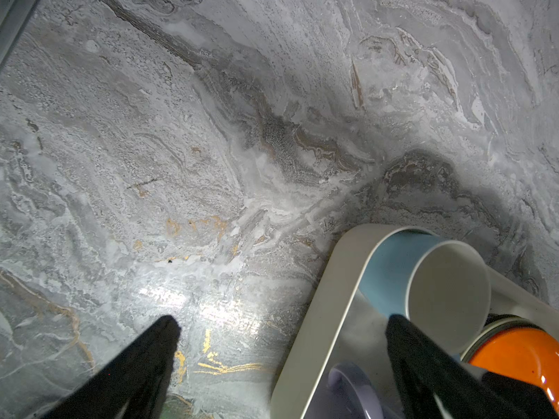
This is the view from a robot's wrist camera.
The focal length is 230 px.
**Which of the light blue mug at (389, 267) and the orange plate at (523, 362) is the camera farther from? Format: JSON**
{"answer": "orange plate"}

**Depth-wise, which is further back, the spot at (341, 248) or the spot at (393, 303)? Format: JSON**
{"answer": "spot at (341, 248)"}

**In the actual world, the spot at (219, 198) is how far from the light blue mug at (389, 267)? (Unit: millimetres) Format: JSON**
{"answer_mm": 167}

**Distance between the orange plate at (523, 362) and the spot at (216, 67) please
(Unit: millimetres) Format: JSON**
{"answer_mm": 485}

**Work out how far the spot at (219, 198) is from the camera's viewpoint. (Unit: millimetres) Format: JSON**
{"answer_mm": 241}

